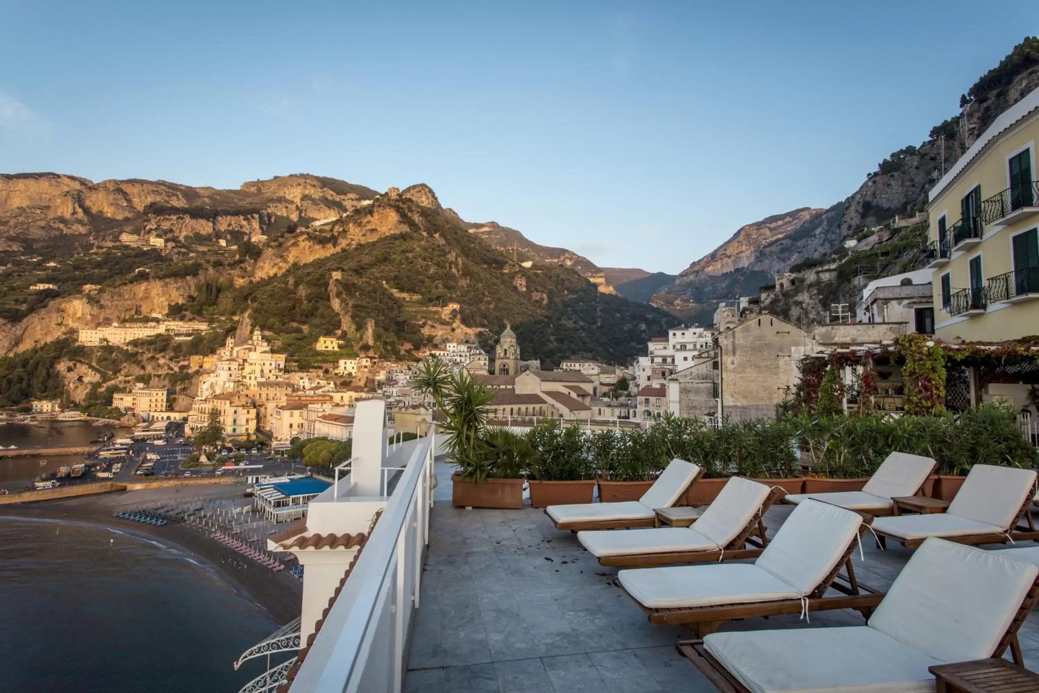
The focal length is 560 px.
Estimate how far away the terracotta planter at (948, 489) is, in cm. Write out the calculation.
Endpoints: (933, 480), (964, 480)
Actual size ≈ 32.9 cm
Size in the image = 964 - 933 = 31 px
Distance from the camera = focal length · actual size / size in the image = 560 · 32.9 / 31 = 594.3 cm
